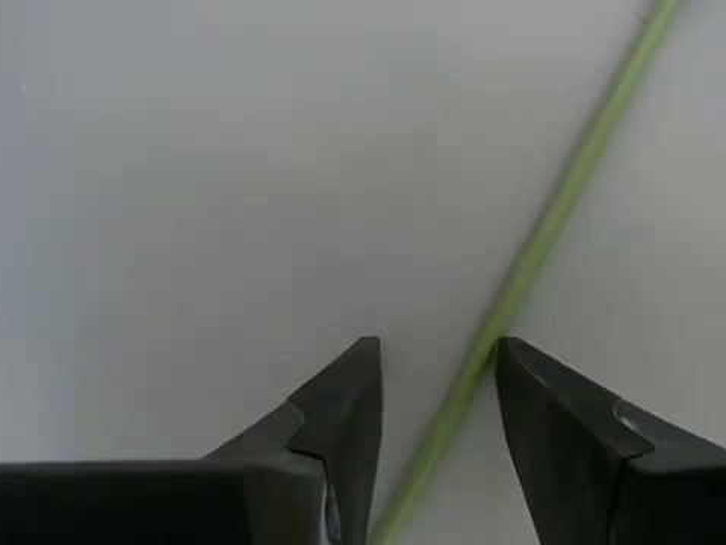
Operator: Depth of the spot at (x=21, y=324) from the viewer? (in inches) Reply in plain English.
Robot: The distance from the camera to the spot at (x=21, y=324) is 4.6 inches.
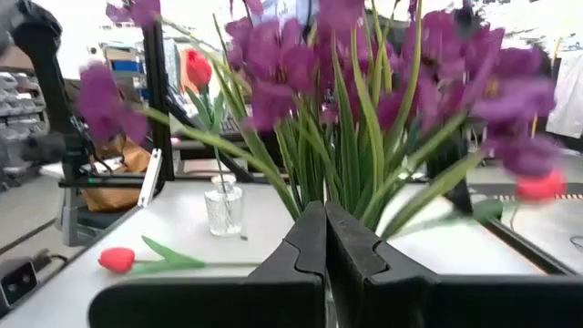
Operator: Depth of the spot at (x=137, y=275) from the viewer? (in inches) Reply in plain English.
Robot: The distance from the camera to the spot at (x=137, y=275) is 16.8 inches.
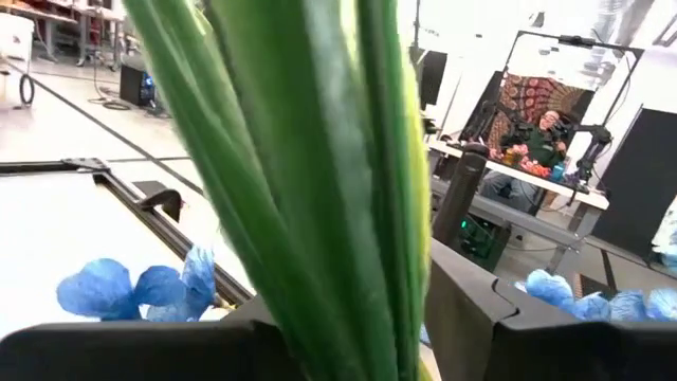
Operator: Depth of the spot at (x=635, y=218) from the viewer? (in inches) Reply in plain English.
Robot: The distance from the camera to the spot at (x=635, y=218) is 150.7 inches.
